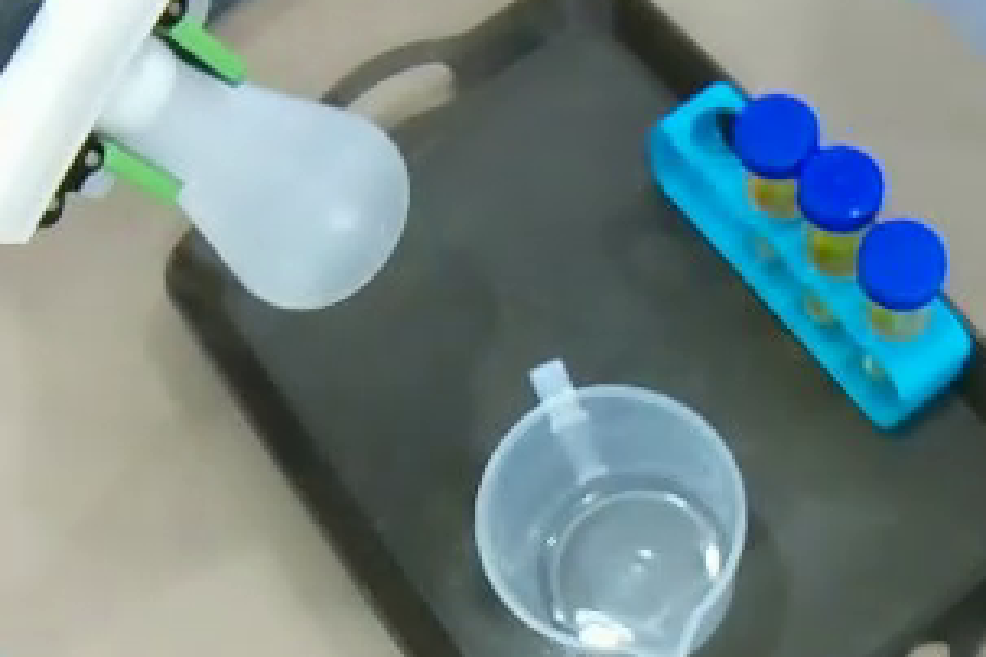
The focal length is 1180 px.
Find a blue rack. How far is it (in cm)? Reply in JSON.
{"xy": [893, 378], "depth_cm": 47.6}
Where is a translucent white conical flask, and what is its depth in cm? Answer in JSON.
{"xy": [294, 183], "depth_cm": 41.0}
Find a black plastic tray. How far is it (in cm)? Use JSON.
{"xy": [899, 541], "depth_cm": 50.9}
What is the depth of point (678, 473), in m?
0.480
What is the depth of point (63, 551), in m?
0.563
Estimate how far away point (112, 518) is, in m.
0.565
